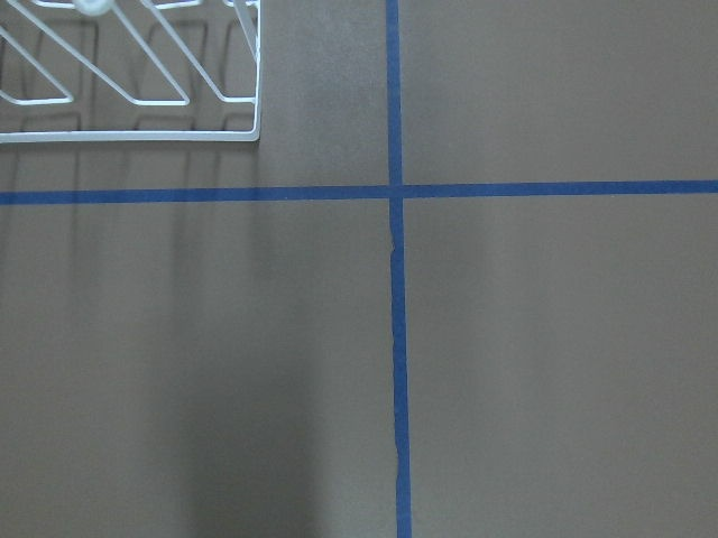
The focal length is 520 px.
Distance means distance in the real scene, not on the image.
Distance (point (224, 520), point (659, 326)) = 33.2 centimetres
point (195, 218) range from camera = 38.1 centimetres
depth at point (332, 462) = 35.6 centimetres
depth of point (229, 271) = 37.5 centimetres
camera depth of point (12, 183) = 38.4 centimetres
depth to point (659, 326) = 37.0 centimetres
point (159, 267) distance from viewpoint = 37.5 centimetres
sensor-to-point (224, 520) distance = 35.1 centimetres
